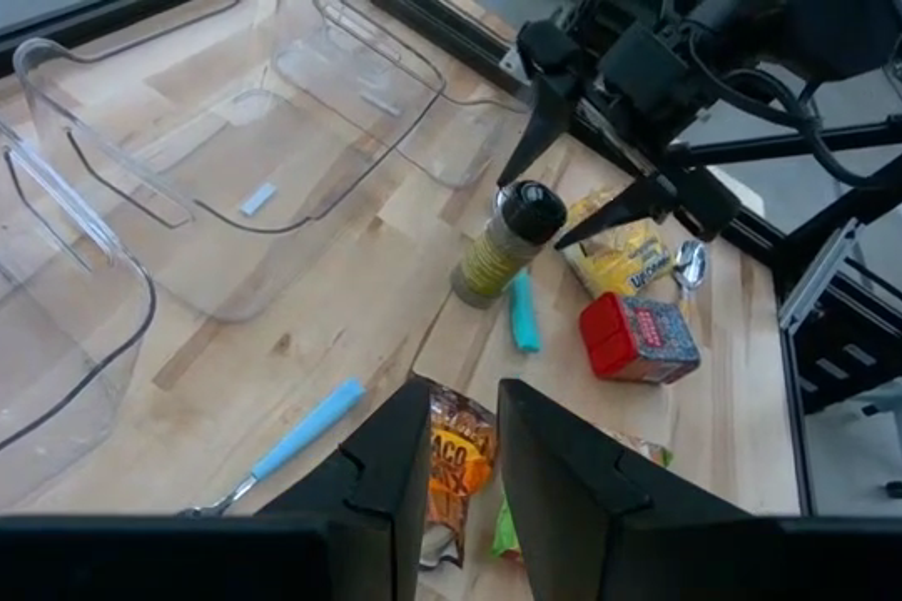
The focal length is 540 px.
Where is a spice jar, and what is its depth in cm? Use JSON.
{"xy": [500, 242], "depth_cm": 39.5}
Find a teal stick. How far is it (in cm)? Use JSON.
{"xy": [521, 313], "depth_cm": 45.1}
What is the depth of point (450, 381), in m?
0.396
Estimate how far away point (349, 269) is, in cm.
41.7
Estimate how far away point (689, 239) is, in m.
0.658
